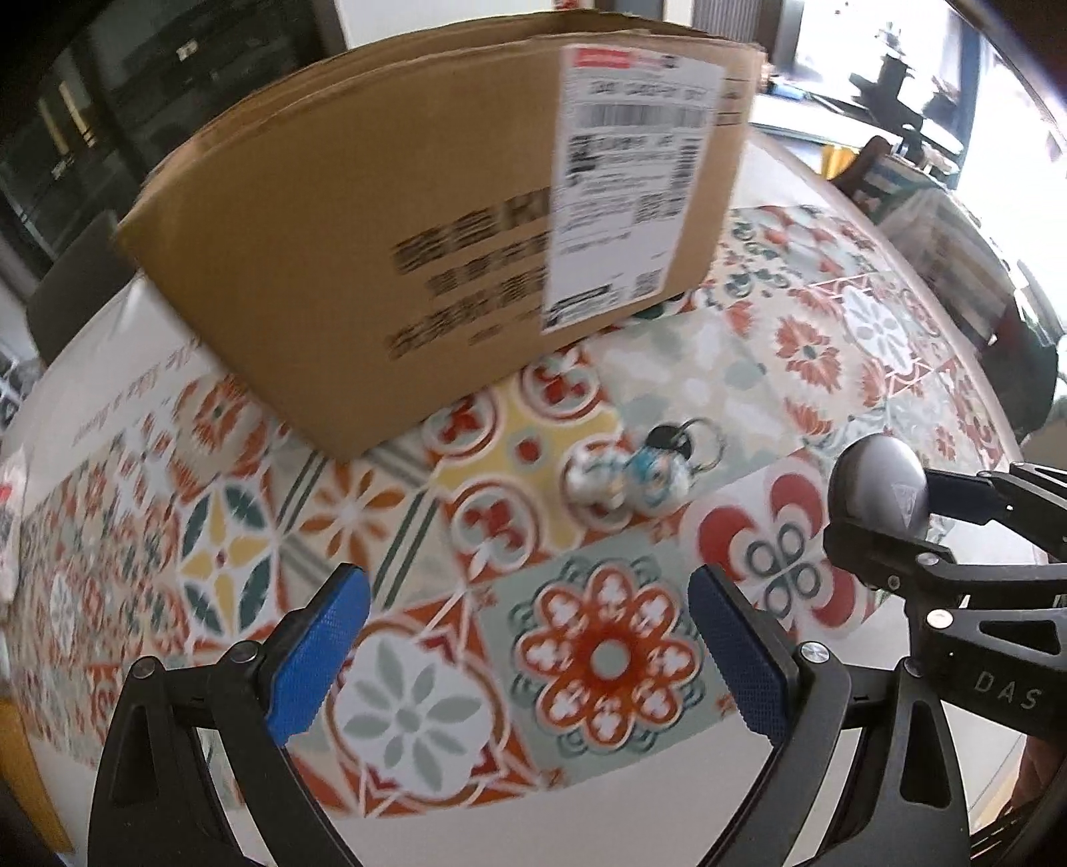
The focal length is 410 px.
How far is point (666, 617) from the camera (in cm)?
15.8
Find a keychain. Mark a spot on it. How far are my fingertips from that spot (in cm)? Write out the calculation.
Where the fingertips would meet: pixel (528, 560), depth ≈ 13.1 cm
Keychain: pixel (650, 479), depth ≈ 15.5 cm
Ahead = object depth - fingertip depth = 15.5 - 13.1 = 2.4 cm
Right of the fingertips ≈ 4.7 cm
Down from the fingertips ≈ -2.5 cm
Straight-line distance = sqrt(ahead^2 + right^2 + down^2) = sqrt(2.4^2 + 4.7^2 + (-2.5)^2) = 5.8 cm
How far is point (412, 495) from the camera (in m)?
0.18
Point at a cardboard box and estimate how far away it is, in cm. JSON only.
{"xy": [420, 215], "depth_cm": 10.2}
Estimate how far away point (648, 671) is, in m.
0.15
